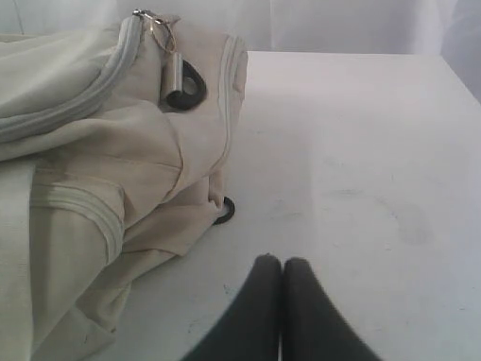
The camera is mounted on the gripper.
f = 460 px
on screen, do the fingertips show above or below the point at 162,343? above
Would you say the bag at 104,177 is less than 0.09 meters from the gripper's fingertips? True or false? false
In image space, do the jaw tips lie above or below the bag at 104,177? below
